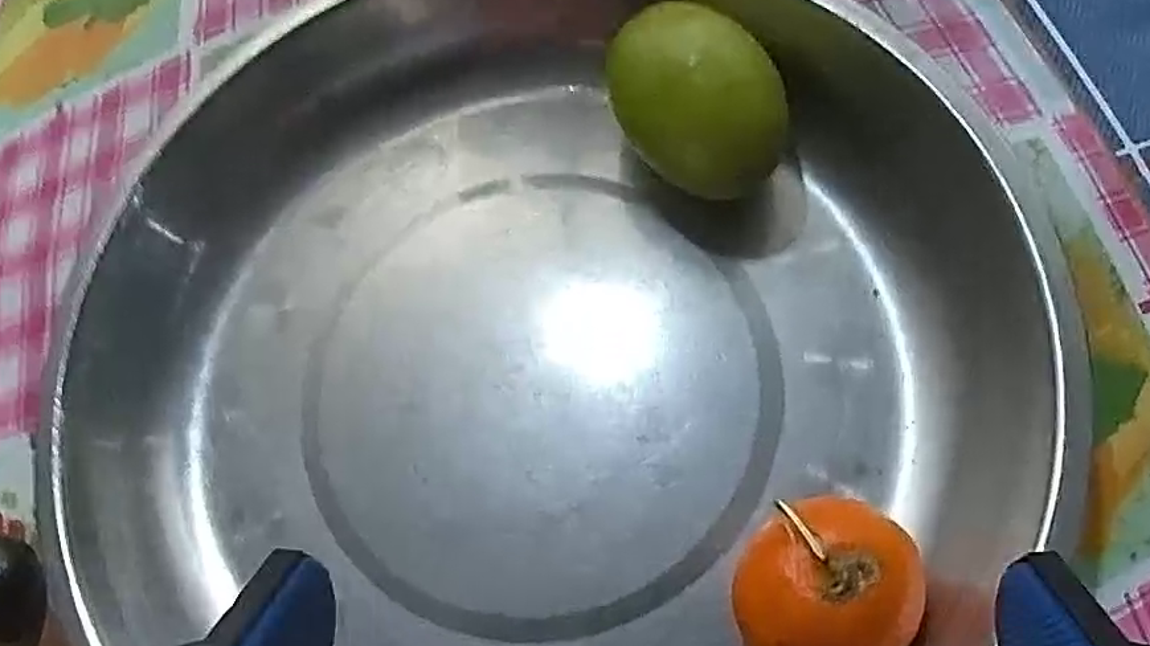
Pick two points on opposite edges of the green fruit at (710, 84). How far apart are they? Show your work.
Real size ≈ 3.8 cm
Opposite edges: (640, 155), (756, 39)
Size in pixels = sqrt((756 - 640)^2 + (155 - 39)^2) = 164 px
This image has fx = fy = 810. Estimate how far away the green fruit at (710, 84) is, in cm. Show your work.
Distance = focal length * real size / size in pixels = 810 * 3.8 / 164 = 18.8 cm
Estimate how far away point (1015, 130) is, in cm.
20.5
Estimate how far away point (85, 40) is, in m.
0.24
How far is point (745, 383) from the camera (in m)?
0.18
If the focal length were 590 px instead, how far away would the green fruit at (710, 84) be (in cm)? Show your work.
Distance = focal length * real size / size in pixels = 590 * 3.8 / 164 = 13.7 cm
